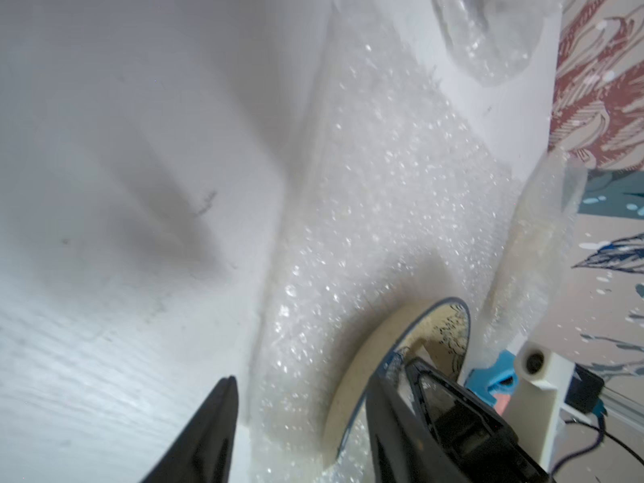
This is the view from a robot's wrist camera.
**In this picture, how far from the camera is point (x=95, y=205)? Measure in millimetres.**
approximately 84 millimetres

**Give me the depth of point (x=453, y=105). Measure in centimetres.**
approximately 20 centimetres

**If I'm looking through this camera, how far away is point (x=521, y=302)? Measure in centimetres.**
approximately 36 centimetres

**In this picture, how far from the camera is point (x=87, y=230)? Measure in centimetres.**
approximately 8 centimetres

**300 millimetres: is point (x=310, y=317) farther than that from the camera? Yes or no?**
no

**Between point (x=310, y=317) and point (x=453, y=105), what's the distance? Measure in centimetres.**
approximately 17 centimetres

